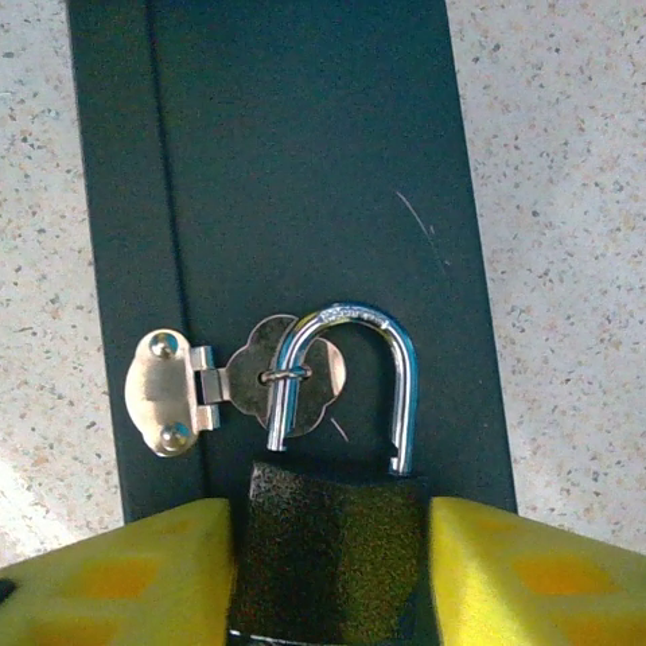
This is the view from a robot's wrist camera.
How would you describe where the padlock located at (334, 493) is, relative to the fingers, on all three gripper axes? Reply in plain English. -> To bring the fingertips to the padlock located at (334, 493), the gripper must move 0.001 m right, 0.008 m up and 0.001 m back.
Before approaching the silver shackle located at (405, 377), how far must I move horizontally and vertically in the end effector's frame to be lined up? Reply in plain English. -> In the gripper's frame, pointing the fingers straight at the silver shackle located at (405, 377) calls for a shift of 0.014 m right and 0.020 m up.
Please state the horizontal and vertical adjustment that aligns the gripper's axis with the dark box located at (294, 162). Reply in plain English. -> To line the gripper up with the dark box located at (294, 162) in its own frame, it should move 0.007 m left and 0.056 m up.
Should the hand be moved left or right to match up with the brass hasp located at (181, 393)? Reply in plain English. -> The side of the gripper that the brass hasp located at (181, 393) is on is the left.
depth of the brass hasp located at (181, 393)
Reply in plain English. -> Seen from the camera, the brass hasp located at (181, 393) lies at a depth of 0.095 m.
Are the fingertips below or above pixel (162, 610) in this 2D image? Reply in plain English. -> In the 2D image, the fingertips are above pixel (162, 610).
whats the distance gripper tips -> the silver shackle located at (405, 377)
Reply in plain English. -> From the end effector fingertips to the silver shackle located at (405, 377) it is 0.030 m.
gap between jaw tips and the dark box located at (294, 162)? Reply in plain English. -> The separation between the fingertips and the dark box located at (294, 162) measures 0.068 m.
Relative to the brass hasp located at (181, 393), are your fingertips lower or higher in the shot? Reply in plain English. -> In the shot, the fingertips appear lower than the brass hasp located at (181, 393).
